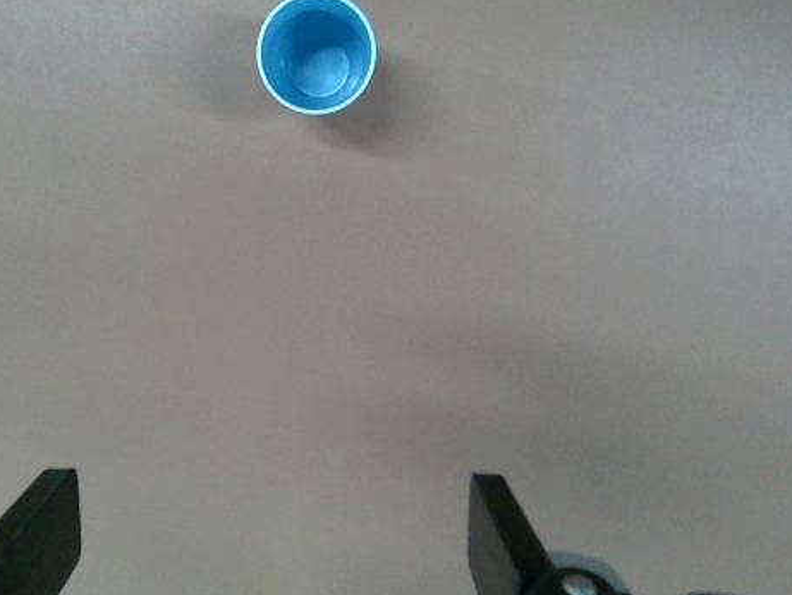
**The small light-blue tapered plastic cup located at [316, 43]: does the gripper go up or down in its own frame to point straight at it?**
Up.

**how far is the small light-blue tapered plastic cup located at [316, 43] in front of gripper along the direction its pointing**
39.4 centimeters.

